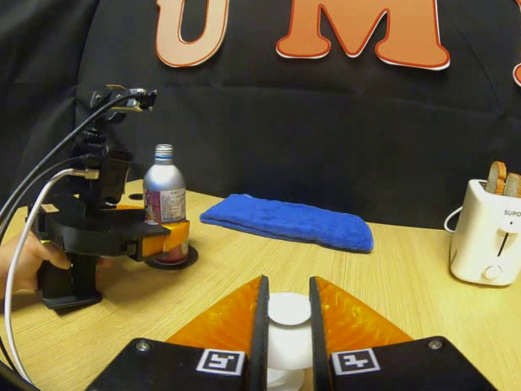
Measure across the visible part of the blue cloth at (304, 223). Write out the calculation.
Actual size ≈ 35.3 cm
Opposite edges: (210, 207), (372, 236)
Size in pixels = √((372 - 210)² + (236 - 207)²) = 165 px
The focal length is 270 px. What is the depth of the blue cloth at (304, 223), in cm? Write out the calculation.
Distance from the camera = focal length · actual size / size in pixels = 270 · 35.3 / 165 = 57.8 cm
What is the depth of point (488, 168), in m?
0.454
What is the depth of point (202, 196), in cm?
70.2
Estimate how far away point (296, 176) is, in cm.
62.3
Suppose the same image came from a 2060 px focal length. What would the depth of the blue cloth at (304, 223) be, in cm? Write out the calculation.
Distance from the camera = focal length · actual size / size in pixels = 2060 · 35.3 / 165 = 440.7 cm
